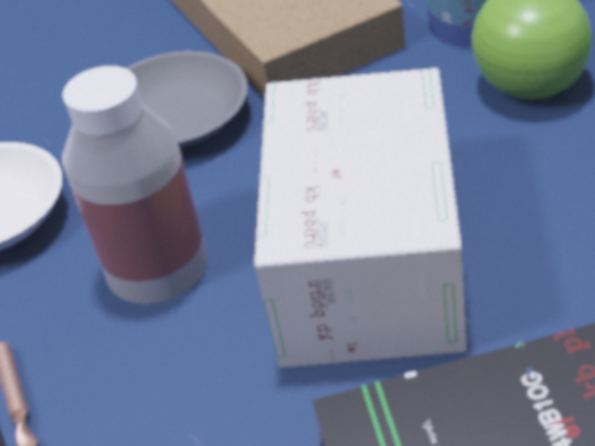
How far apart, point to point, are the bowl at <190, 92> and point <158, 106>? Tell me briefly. About 0.020 m.
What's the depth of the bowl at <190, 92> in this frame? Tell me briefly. About 0.631 m.
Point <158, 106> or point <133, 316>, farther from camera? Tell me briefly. Point <158, 106>, I'd say.
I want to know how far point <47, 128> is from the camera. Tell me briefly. Its depth is about 0.631 m.
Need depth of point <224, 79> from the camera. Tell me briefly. The depth is 0.624 m.
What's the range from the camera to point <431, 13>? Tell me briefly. Estimated at 0.639 m.
